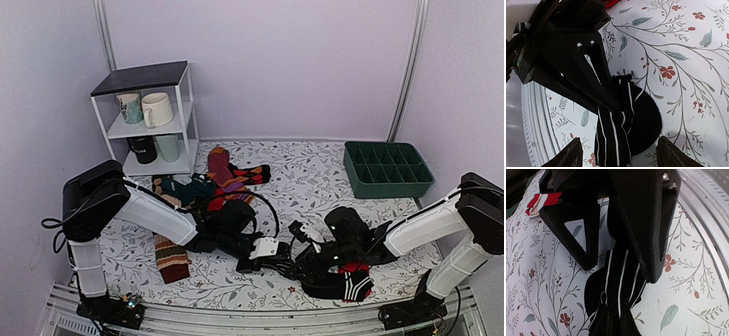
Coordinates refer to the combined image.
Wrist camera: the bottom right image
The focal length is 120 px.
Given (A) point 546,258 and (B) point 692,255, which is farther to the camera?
(A) point 546,258

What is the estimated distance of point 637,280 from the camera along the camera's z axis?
3.51 inches

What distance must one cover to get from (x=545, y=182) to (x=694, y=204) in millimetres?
192

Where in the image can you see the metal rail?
(710, 228)

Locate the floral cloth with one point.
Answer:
[548,301]

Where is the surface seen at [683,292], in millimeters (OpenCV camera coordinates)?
(68, 42, 103)

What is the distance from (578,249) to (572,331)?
0.091 metres

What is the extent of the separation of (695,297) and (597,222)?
0.134 m

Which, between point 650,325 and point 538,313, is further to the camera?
point 538,313

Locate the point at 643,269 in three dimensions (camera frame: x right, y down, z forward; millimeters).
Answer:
(16, 11, 67)

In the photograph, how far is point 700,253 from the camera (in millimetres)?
115

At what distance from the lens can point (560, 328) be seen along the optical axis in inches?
4.20

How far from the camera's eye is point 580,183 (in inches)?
2.70

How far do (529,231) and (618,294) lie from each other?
212mm

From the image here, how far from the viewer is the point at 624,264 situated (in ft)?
0.297

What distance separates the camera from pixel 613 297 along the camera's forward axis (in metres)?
0.082

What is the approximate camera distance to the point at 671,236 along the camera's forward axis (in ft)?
0.430

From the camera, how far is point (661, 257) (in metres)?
0.071

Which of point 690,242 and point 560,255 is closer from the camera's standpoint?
point 690,242
